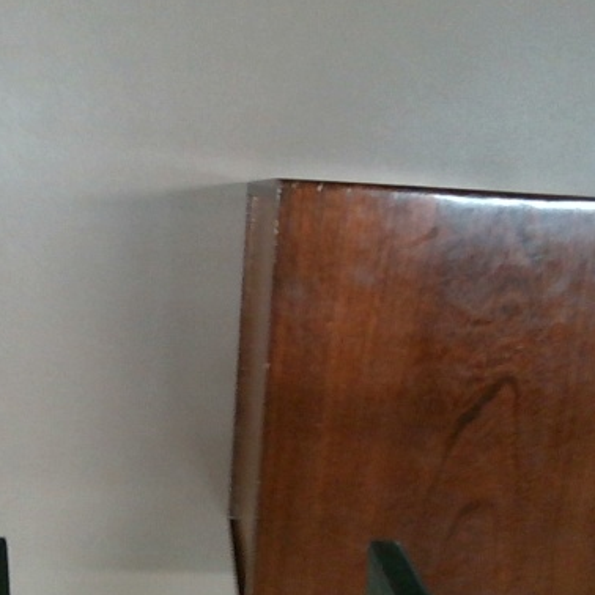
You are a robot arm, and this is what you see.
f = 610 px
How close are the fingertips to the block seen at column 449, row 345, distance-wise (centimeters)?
27.6 cm
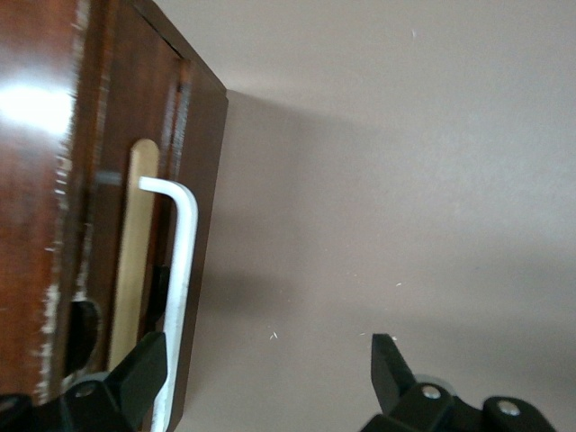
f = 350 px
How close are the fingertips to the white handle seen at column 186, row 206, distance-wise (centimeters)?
9.0 cm
